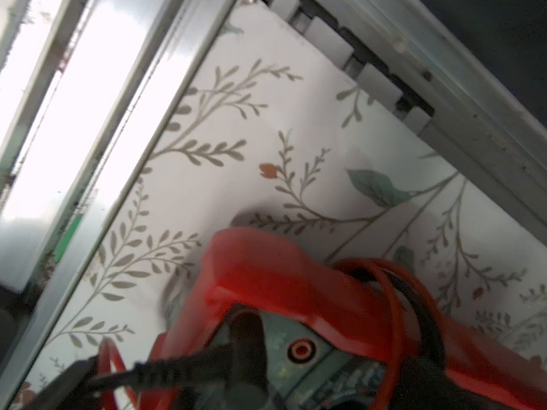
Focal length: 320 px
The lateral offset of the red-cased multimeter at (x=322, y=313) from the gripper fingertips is 2 centimetres to the right.
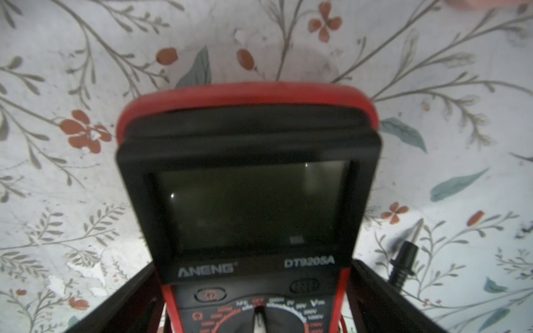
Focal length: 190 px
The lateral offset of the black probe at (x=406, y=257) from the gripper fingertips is 9 centimetres to the right.
